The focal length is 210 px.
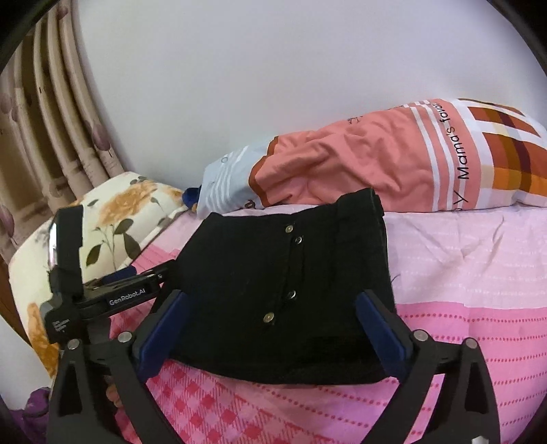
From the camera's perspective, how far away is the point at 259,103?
0.394 meters

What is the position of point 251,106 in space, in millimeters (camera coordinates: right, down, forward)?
(-47, -279, 406)

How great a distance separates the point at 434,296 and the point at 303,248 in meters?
0.142

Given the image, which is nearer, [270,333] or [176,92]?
[270,333]

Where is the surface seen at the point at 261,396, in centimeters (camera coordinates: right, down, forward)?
(-1.0, 13.8, 13.9)

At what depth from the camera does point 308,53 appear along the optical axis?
0.925 ft

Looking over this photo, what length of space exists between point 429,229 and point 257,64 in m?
0.427

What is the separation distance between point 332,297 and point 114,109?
3.131ft

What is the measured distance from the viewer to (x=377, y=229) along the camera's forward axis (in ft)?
0.513

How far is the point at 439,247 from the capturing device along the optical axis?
0.184 m

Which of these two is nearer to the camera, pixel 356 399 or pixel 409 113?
pixel 356 399

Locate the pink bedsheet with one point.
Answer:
(479, 266)

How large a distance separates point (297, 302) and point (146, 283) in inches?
5.37

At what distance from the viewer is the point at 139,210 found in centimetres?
41.2

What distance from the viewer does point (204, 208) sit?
40.5cm

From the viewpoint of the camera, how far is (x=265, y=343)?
144 mm

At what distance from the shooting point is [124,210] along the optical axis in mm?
413
